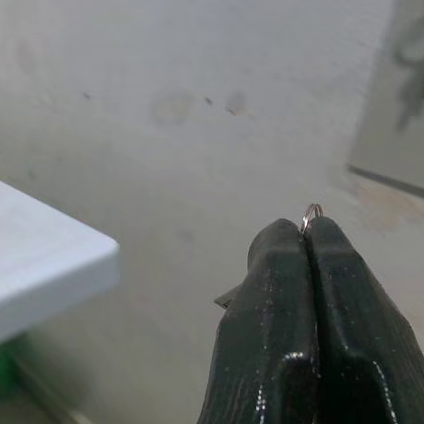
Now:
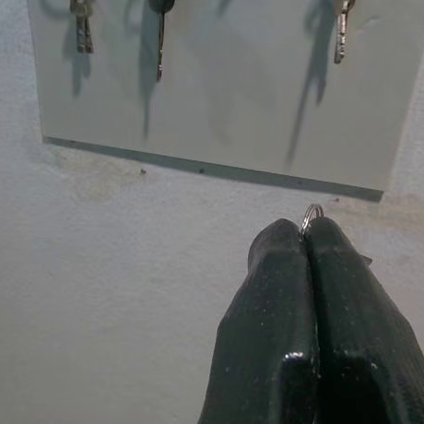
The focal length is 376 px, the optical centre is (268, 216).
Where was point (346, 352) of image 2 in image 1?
on the gripper
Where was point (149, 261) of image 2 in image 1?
[413, 298]
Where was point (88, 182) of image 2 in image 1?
[377, 213]
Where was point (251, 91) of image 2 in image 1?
out of view
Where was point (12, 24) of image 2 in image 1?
[357, 70]
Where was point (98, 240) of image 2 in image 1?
hidden
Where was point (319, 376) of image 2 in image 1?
on the gripper
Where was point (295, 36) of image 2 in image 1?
out of view
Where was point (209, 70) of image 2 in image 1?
out of view
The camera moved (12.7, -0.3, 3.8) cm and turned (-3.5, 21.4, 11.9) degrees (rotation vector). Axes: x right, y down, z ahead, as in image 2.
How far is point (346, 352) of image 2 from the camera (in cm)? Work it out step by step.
Match in image 1: it moves with the camera, so can't triangulate
Estimated depth ≈ 5.8 cm
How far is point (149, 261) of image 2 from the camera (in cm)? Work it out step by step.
Match in image 1: (413, 298)
Lens distortion: small
Corrected for the turn = (413, 298) rotated by (3.5, -21.4, -11.9) degrees = (276, 254)
Disparity in x = 276 − 149 = 127 px
Pixels from centre = 276 − 268 = 8 px
Depth = (focal length × move right − pixels from centre × move ahead) / disparity = (376 × 12.7 − 8 × 3.8) / 127 = (4775.2 − 30.4) / 127 = 4744.8 / 127 = 37.4 cm
